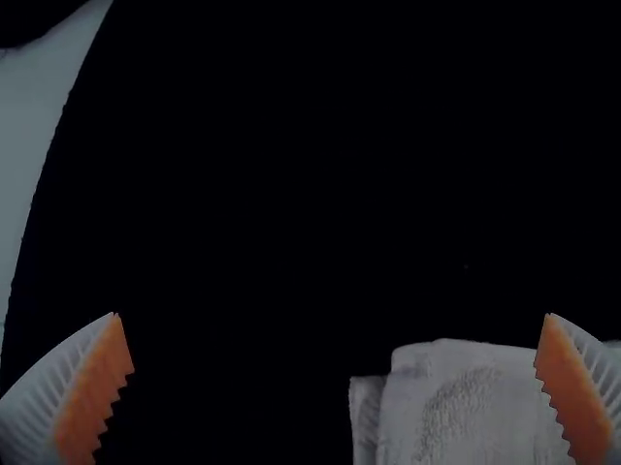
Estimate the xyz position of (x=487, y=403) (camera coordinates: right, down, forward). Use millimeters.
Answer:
(66, 71, 218)

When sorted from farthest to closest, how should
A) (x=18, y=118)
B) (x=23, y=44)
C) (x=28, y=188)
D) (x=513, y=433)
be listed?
1. (x=23, y=44)
2. (x=18, y=118)
3. (x=28, y=188)
4. (x=513, y=433)

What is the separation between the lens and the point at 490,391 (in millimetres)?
221

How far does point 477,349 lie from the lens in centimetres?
23.3

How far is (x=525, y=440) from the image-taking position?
0.688 feet

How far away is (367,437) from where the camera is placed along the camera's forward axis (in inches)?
8.79

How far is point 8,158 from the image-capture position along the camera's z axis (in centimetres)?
44.8

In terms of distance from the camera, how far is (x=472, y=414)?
0.22 m

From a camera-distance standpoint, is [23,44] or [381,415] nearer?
[381,415]

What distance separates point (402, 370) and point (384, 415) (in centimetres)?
2.2

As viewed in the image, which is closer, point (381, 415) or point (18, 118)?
point (381, 415)

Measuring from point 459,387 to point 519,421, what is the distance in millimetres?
33

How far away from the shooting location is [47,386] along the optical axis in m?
0.09

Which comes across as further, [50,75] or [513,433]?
[50,75]

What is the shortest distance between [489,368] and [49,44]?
659mm

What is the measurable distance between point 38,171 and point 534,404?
17.64 inches

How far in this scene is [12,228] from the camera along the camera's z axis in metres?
0.39

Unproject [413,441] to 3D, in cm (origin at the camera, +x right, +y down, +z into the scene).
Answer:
(3.1, 8.4, 20.9)

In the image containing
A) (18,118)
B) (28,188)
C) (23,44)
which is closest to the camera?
(28,188)

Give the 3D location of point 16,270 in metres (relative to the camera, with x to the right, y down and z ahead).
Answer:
(-0.256, 0.023, 0.349)

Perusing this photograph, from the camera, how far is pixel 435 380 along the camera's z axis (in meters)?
0.22

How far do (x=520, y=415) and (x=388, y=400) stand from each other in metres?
0.06

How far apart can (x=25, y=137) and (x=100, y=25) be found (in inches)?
6.89
